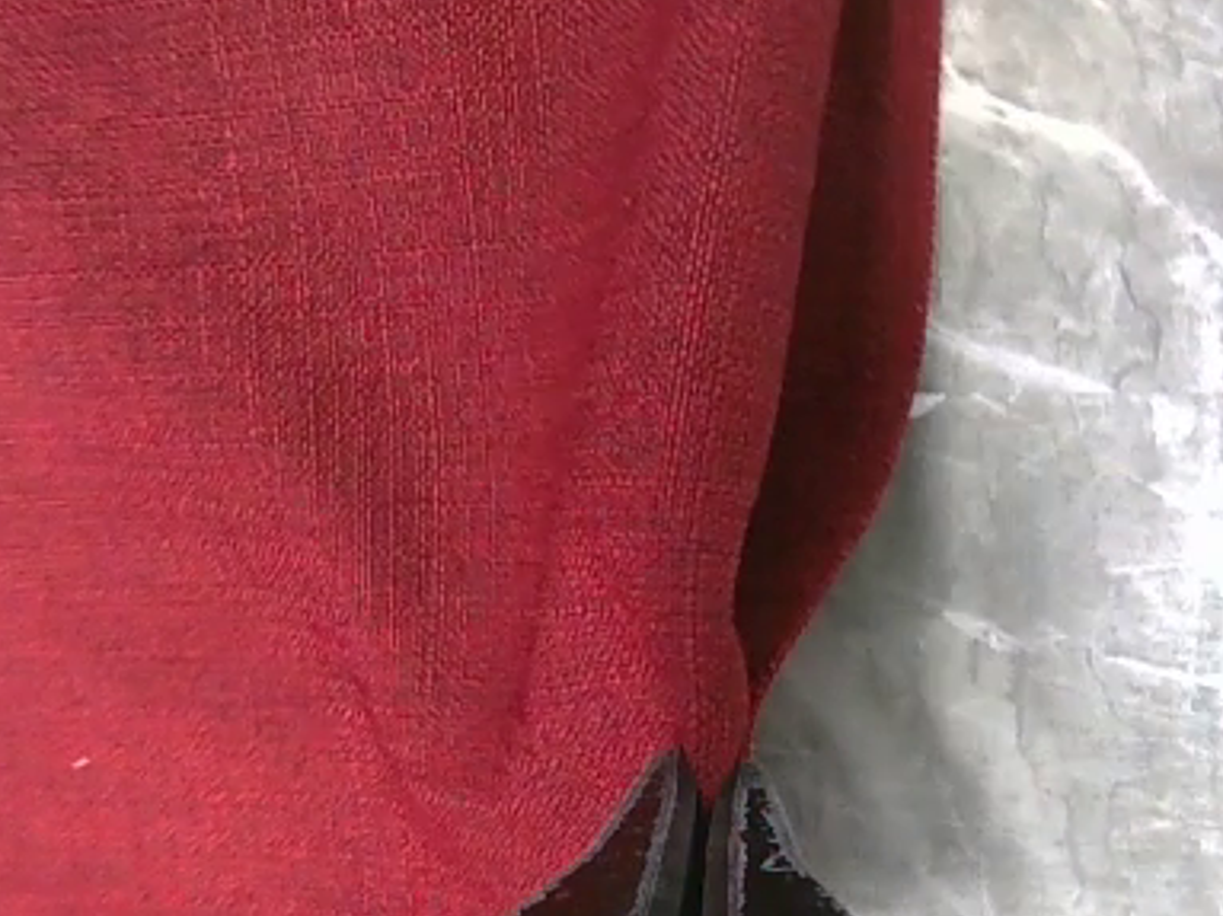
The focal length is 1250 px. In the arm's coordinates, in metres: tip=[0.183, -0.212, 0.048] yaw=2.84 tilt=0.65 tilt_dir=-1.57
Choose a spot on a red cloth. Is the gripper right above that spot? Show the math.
Red cloth: at (336, 307)
Spot straight below the gripper: (789, 696)
Error right in the image ≈ -0.062 m
Error up in the image ≈ 0.056 m
Image right, in the arm's axes = (cos(yaw), sin(yaw)) = (cos(2.84), sin(2.84)) = (-0.955, 0.297)
Image up, in the arm's axes = (-sin(yaw), cos(yaw)) = (-0.297, -0.955)
Move = error right × image right + error up × image up = -0.062 × (-0.955, 0.297) + 0.056 × (-0.297, -0.955) = (0.043, -0.072) m
Target = tip + move = (0.183, -0.212) + (0.043, -0.072) = (0.226, -0.284) m
Length of the move = √(0.043² + (-0.072)²) = 0.084 m
Lined up (within 0.02 m)? 0.084 ≥ 0.02, so no
